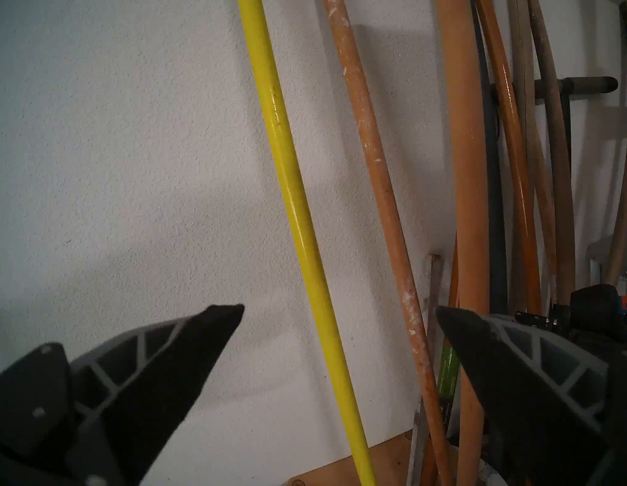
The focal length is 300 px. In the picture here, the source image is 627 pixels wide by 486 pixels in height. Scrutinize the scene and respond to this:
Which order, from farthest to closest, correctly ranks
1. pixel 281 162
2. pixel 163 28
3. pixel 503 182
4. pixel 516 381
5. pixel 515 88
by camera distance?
pixel 503 182, pixel 515 88, pixel 163 28, pixel 281 162, pixel 516 381

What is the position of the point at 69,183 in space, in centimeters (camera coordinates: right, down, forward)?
(-29.7, -7.0, 33.8)

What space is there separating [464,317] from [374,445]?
27.74 inches

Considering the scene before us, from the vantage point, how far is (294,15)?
0.345 metres

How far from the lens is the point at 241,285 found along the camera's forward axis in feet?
1.437

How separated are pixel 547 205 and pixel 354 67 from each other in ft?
1.302

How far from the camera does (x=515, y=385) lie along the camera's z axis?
7.0cm

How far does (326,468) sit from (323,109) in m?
0.701

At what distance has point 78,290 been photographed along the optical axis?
37.9cm

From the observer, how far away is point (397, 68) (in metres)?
0.399

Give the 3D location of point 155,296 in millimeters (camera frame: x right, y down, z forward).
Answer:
(-216, 74, 410)

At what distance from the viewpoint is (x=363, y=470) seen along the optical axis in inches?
15.09

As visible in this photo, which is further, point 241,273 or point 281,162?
point 241,273

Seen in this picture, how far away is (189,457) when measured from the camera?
0.514m

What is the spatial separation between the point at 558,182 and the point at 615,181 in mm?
449

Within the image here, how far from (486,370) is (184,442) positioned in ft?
1.943

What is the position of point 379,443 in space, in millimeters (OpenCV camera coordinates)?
(145, 456, 644)

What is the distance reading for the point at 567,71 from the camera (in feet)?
1.567

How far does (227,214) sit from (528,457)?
389mm

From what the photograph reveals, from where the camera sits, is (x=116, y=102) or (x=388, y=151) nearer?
(x=116, y=102)

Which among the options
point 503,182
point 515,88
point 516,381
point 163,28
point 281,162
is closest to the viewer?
point 516,381

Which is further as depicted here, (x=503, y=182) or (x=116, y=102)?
(x=503, y=182)

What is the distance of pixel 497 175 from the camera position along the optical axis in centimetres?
39.5
